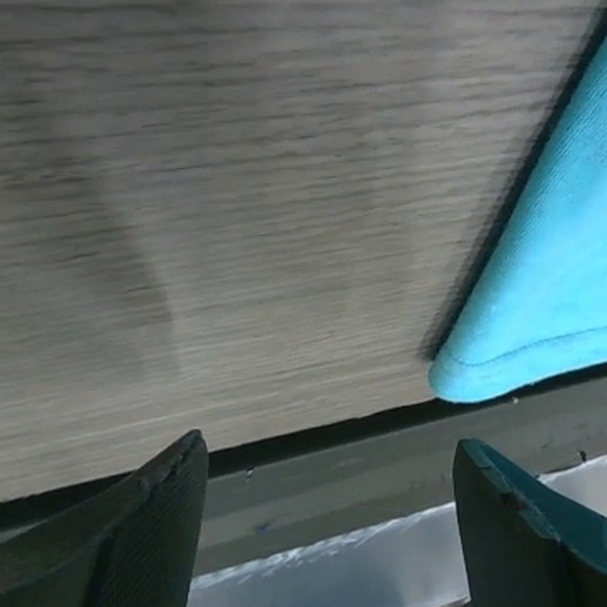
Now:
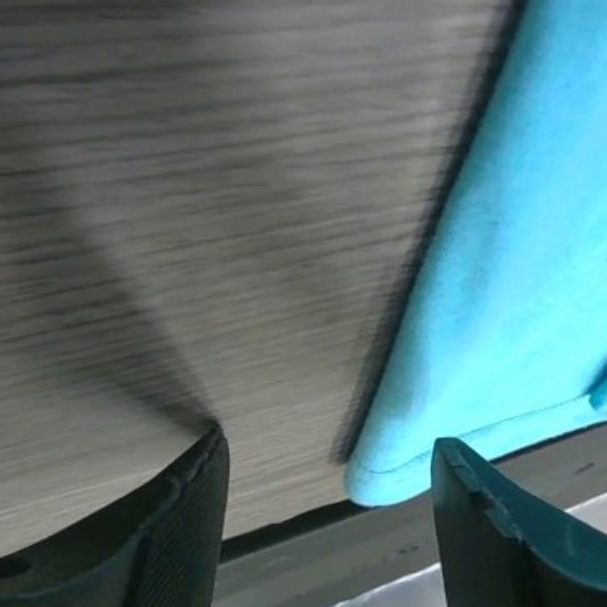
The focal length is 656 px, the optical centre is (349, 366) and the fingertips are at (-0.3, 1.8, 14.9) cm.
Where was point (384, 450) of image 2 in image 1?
[477, 340]
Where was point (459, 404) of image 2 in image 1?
[551, 304]
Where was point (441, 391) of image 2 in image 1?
[541, 281]
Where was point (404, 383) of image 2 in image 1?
[510, 267]
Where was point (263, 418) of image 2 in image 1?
[366, 295]
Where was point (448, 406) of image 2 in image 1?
[541, 303]
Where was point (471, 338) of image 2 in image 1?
[580, 226]
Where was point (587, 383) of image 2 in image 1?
out of view
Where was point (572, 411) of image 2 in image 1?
out of view
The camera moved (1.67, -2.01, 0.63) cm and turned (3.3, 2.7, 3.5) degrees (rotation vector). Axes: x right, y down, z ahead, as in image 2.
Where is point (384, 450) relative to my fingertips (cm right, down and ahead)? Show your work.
Match in image 1: (477, 340)
Lens distortion: small
Without the rotation = (477, 340) rotated by (-3.3, -2.7, -3.5) degrees = (444, 371)
Shift in y = 371 − 450 = -79 px
Pixels from centre = 371 − 366 = 5 px
Depth = (focal length × move down − pixels from centre × move ahead) / shift = (656 × (-2.01) − 5 × 0.63) / (-79) = (-1318.56 − 3.15) / (-79) = -1321.71 / (-79) = 16.7 cm
Right of the camera = (x − centre x) × depth / focal length = (384 − 349) × 16.7 / 656 = 0.9 cm
Down from the camera = (y − centre y) × depth / focal length = (450 − 366) × 16.7 / 656 = 2.1 cm
Offset = (right, down, depth) − fingertips = (0.9, 2.1, 16.7) − (-0.3, 1.8, 14.9) = (1.2, 0.3, 1.8) cm
Between the fingers? maybe
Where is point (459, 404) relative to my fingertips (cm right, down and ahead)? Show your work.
Match in image 1: (551, 304)
Lens distortion: small
Without the rotation = (551, 304) rotated by (-3.3, -2.7, -3.5) degrees = (514, 331)
Shift in y = 331 − 404 = -73 px
Pixels from centre = 331 − 366 = -35 px
Depth = (focal length × move down − pixels from centre × move ahead) / shift = (656 × (-2.01) − (-35) × 0.63) / (-73) = (-1318.56 − (-22.05)) / (-73) = -1296.51 / (-73) = 17.8 cm
Right of the camera = (x − centre x) × depth / focal length = (459 − 349) × 17.8 / 656 = 3.0 cm
Down from the camera = (y − centre y) × depth / focal length = (404 − 366) × 17.8 / 656 = 1.0 cm
Offset = (right, down, depth) − fingertips = (3.0, 1.0, 17.8) − (-0.3, 1.8, 14.9) = (3.3, -0.8, 2.9) cm
Between the fingers? no
